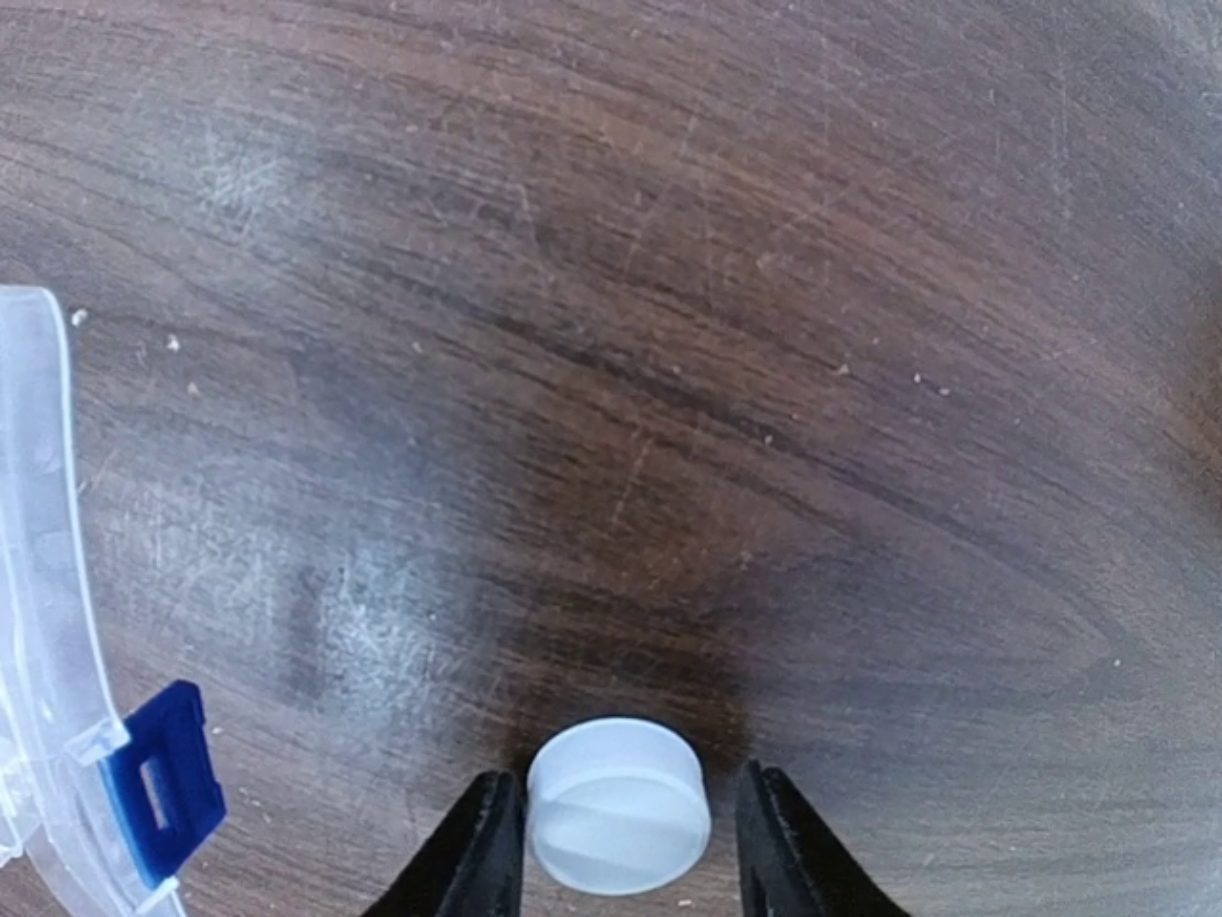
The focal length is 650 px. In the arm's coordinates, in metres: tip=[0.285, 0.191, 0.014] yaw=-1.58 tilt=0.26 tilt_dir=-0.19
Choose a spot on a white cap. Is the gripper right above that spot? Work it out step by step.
White cap: at (617, 822)
Where the gripper would land: (631, 800)
Offset right in the picture ≈ -0.002 m
Offset up in the picture ≈ 0.003 m
Picture right, in the arm's axes = (cos(yaw), sin(yaw)) = (cos(-1.58), sin(-1.58)) = (-0.009, -1.000)
Picture up, in the arm's axes = (-sin(yaw), cos(yaw)) = (1.000, -0.009)
Move = offset right × picture right + offset up × picture up = -0.002 × (-0.009, -1.000) + 0.003 × (1.000, -0.009) = (0.003, 0.002) m
Target = tip + move = (0.285, 0.191) + (0.003, 0.002) = (0.288, 0.193) m
Distance to move = √(0.003² + 0.002²) = 0.004 m
Lined up (within 0.02 m)? 0.004 < 0.02, so yes
